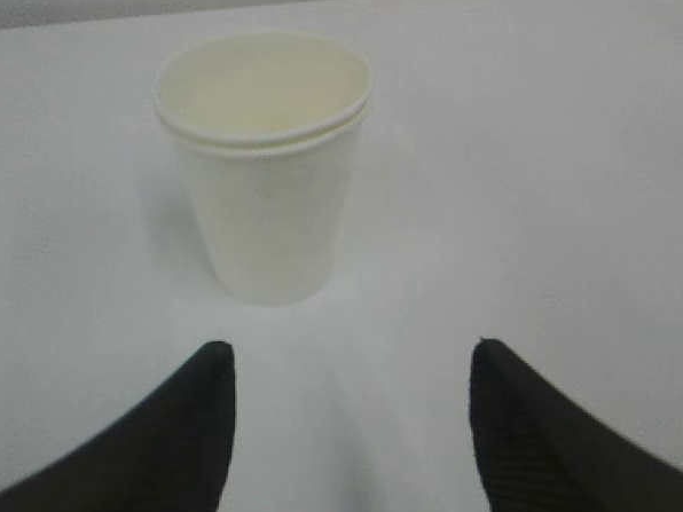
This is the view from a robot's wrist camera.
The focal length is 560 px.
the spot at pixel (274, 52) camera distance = 20.0 cm
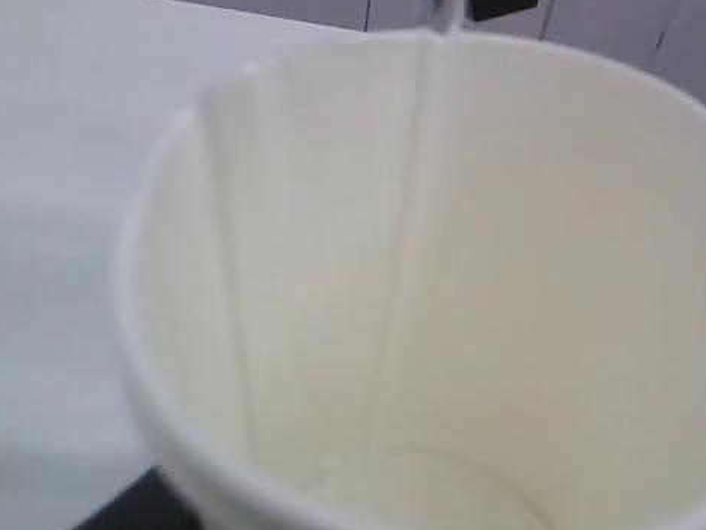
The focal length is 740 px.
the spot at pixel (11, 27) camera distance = 37.6 cm
